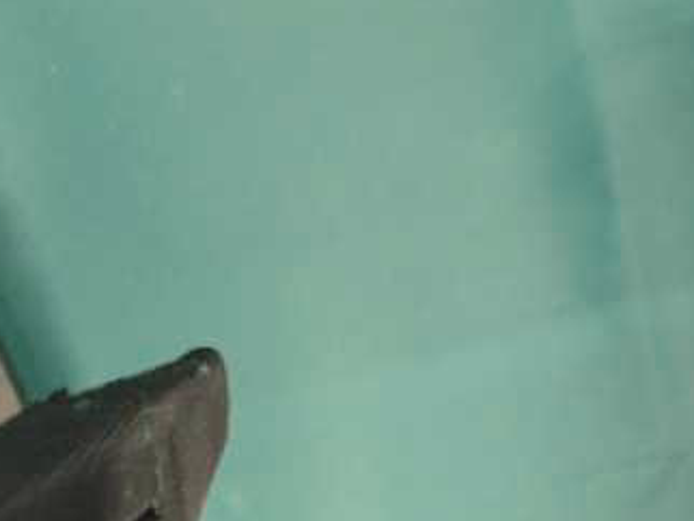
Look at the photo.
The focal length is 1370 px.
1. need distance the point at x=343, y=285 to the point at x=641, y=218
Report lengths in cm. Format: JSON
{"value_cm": 9.0}
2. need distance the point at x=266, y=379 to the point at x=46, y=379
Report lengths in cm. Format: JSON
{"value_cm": 6.6}
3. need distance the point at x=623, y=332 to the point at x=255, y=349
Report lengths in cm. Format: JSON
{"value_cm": 11.2}
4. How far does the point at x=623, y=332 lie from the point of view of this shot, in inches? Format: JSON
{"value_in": 16.3}
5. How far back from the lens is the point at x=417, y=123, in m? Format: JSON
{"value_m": 0.387}
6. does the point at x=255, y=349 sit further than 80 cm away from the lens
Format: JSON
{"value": false}
